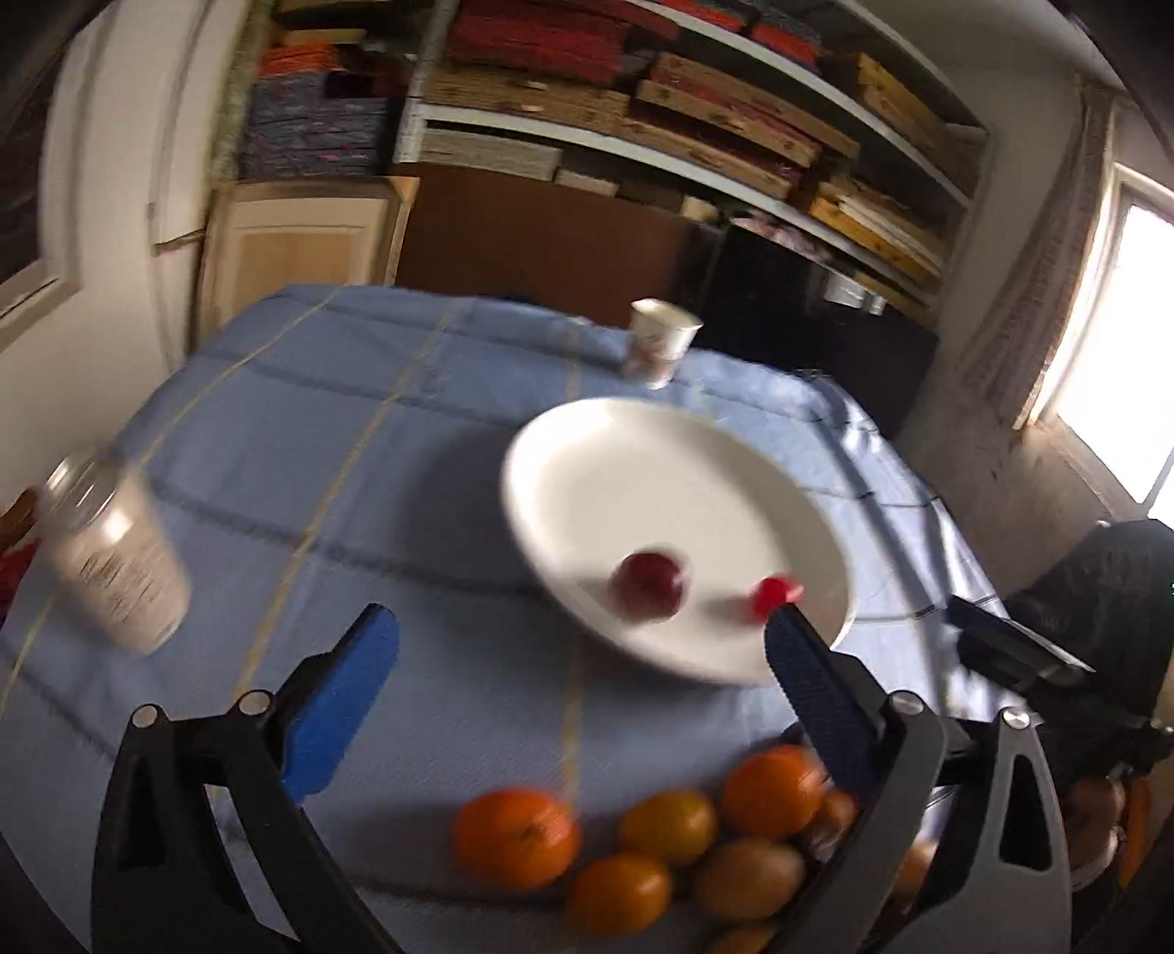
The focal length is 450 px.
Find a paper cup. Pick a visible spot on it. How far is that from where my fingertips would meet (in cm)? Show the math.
Where the fingertips would meet: pixel (579, 601), depth ~ 13.1 cm
Paper cup: pixel (662, 329), depth ~ 44.9 cm
Forward = object depth - fingertip depth = 44.9 - 13.1 = 31.8 cm
Right of the fingertips ~ 8.6 cm
Down from the fingertips ~ -19.6 cm
Distance = sqrt(forward**2 + right**2 + down**2) = sqrt(31.8**2 + 8.6**2 + (-19.6)**2) = 38.3 cm
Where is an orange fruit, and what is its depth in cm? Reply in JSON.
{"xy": [515, 839], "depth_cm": 11.9}
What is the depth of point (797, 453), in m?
0.49
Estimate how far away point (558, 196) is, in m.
1.05
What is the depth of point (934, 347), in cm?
123.5
